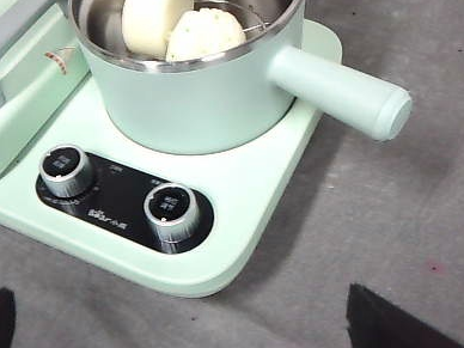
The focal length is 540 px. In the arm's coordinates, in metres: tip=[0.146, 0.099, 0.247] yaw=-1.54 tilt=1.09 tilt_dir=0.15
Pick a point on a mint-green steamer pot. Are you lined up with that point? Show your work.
Mint-green steamer pot: pixel (188, 68)
Where the gripper would land if lowered straight down: below the picture
Offset right in the picture ≈ -0.016 m
Offset up in the picture ≈ 0.196 m
Picture right, in the arm's axes = (cos(yaw), sin(yaw)) = (cos(-1.54), sin(-1.54)) = (0.031, -1.000)
Picture up, in the arm's axes = (-sin(yaw), cos(yaw)) = (1.000, 0.031)
Move = offset right × picture right + offset up × picture up = -0.016 × (0.031, -1.000) + 0.196 × (1.000, 0.031) = (0.196, 0.022) m
Target = tip + move = (0.146, 0.099) + (0.196, 0.022) = (0.342, 0.121) m
Length of the move = √(0.196² + 0.022²) = 0.197 m
Lined up (within 0.02 m)? 0.197 ≥ 0.02, so no
